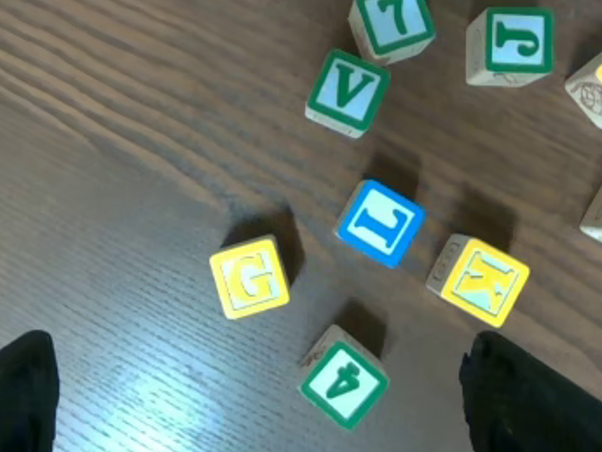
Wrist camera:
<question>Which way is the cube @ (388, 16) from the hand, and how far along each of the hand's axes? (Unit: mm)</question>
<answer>61 mm to the right; 19 mm up; 191 mm forward</answer>
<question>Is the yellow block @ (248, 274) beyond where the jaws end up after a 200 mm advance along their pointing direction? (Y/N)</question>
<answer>N</answer>
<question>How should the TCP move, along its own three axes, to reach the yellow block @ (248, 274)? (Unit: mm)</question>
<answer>2 mm to the left; 84 mm down; 137 mm forward</answer>
